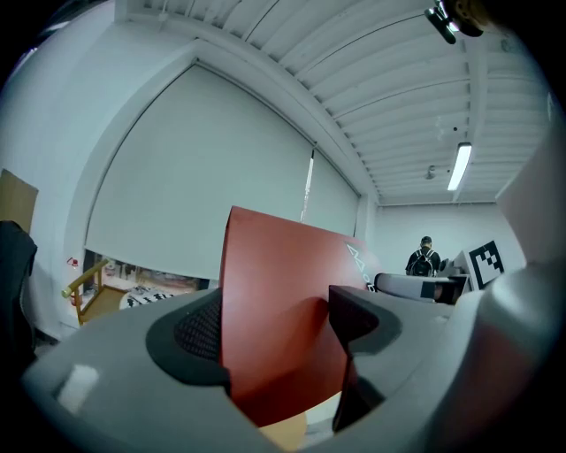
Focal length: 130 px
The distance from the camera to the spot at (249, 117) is 104.6 cm.
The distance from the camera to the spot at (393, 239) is 267.2 cm.
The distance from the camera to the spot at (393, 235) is 270.3 cm.
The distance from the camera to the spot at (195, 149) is 79.3 cm.
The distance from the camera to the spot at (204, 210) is 86.2 cm.
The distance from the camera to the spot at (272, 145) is 121.6 cm.
